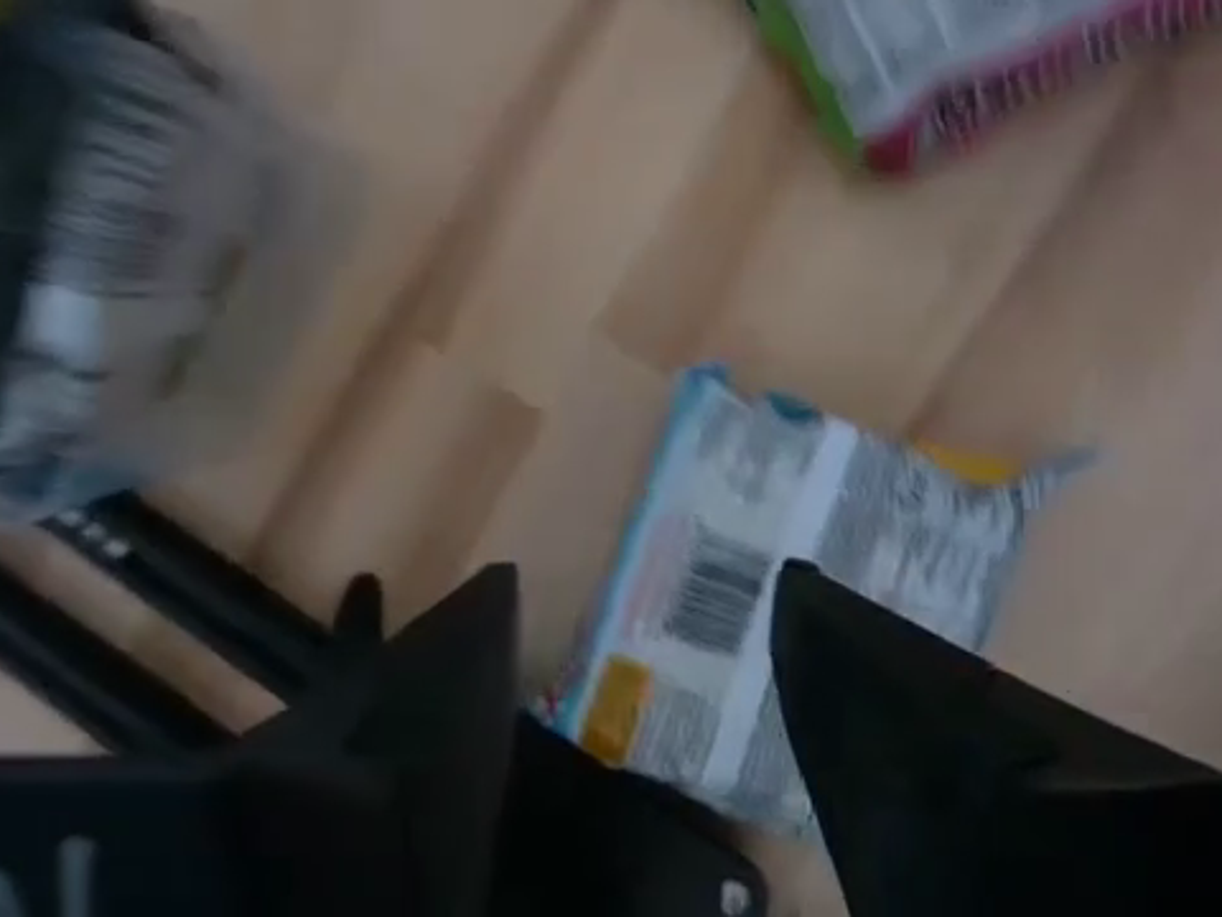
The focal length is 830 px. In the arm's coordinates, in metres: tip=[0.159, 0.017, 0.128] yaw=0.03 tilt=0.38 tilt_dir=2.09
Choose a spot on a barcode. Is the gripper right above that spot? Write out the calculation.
Barcode: at (726, 569)
Spot straight below the gripper: (702, 532)
Error right in the image ≈ 0.006 m
Error up in the image ≈ -0.010 m
Image right, in the arm's axes = (cos(yaw), sin(yaw)) = (cos(0.03), sin(0.03)) = (1.000, 0.030)
Image up, in the arm's axes = (-sin(yaw), cos(yaw)) = (-0.030, 1.000)
Move = error right · image right + error up · image up = 0.006 · (1.000, 0.030) + (-0.010) · (-0.030, 1.000) = (0.006, -0.010) m
Goal = tip + move = (0.159, 0.017) + (0.006, -0.010) = (0.165, 0.007) m
Length of the move = √(0.006² + (-0.010)²) = 0.012 m
Lined up (within 0.02 m)? 0.012 < 0.02, so yes
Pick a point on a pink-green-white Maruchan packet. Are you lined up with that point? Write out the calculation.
Pink-green-white Maruchan packet: at (920, 67)
Spot straight below the gripper: (702, 532)
Error right in the image ≈ 0.053 m
Error up in the image ≈ 0.112 m
Image right, in the arm's axes = (cos(yaw), sin(yaw)) = (cos(0.03), sin(0.03)) = (1.000, 0.030)
Image up, in the arm's axes = (-sin(yaw), cos(yaw)) = (-0.030, 1.000)
Move = error right · image right + error up · image up = 0.053 · (1.000, 0.030) + 0.112 · (-0.030, 1.000) = (0.050, 0.114) m
Goal = tip + move = (0.159, 0.017) + (0.050, 0.114) = (0.209, 0.131) m
Length of the move = √(0.050² + 0.114²) = 0.124 m
Lined up (within 0.02 m)? 0.124 ≥ 0.02, so no
